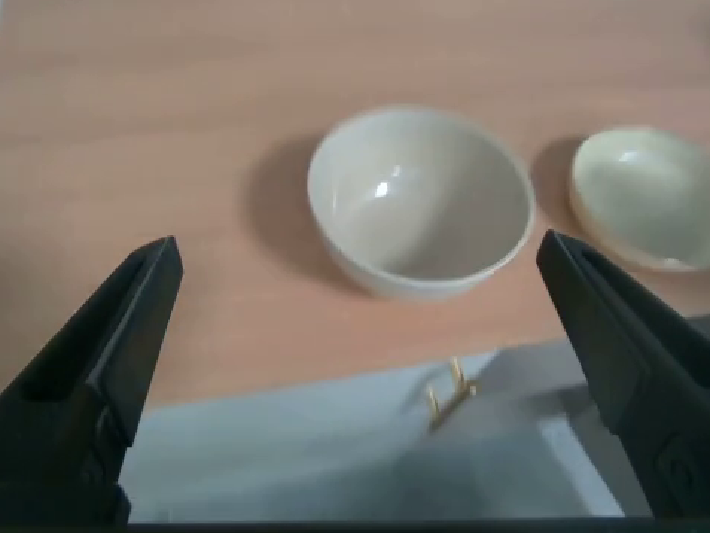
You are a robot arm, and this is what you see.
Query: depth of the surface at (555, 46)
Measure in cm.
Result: About 49.2cm from the camera.
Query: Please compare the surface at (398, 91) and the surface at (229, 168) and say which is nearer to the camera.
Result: I'd say the surface at (229, 168).
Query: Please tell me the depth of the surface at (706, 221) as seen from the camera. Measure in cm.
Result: About 37.5cm.
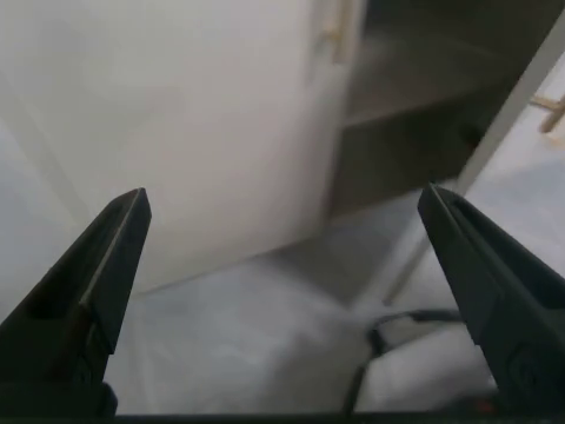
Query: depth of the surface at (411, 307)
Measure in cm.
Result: About 89.5cm from the camera.
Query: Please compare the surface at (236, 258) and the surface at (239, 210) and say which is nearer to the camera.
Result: I'd say the surface at (239, 210).
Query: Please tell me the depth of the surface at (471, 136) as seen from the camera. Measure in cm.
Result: About 84.7cm.
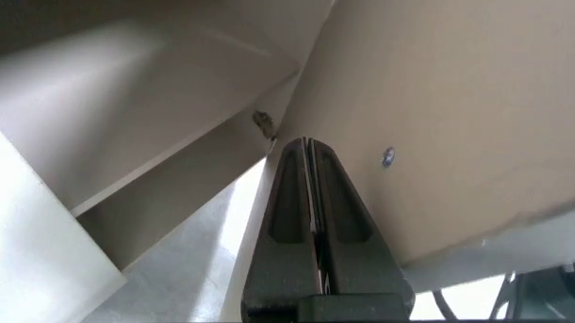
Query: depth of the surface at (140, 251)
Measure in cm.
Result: About 50.7cm from the camera.
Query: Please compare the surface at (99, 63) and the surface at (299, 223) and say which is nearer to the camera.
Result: I'd say the surface at (299, 223).
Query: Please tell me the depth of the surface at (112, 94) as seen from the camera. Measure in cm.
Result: About 34.6cm.
